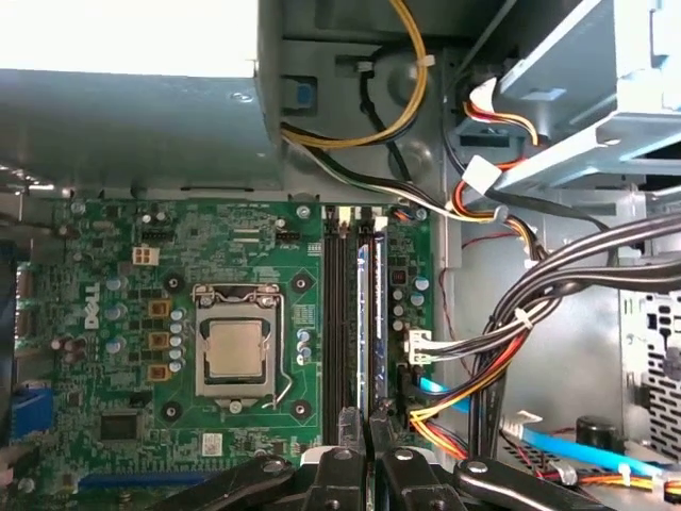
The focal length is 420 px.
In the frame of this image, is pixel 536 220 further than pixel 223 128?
Yes

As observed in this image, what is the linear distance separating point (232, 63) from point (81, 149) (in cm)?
10.8

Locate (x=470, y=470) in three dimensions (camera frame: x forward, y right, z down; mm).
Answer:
(101, 32, 50)

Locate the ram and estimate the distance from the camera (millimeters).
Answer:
(363, 320), 244 millimeters

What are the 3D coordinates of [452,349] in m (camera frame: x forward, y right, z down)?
(0.220, 0.059, 0.046)

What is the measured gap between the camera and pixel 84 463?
0.240 m

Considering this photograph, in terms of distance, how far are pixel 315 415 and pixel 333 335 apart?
50 millimetres

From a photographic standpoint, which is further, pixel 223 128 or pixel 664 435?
pixel 664 435

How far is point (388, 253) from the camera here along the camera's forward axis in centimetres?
26.1

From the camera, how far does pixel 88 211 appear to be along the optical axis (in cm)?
24.8

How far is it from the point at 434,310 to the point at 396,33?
0.178 metres

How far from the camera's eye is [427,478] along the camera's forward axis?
9.3 cm

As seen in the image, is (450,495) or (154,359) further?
(154,359)

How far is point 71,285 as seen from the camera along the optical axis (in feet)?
0.804

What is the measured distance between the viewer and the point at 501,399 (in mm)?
208

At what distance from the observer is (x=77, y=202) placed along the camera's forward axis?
0.247m

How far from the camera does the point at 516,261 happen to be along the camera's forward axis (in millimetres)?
285

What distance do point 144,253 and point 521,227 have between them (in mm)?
216
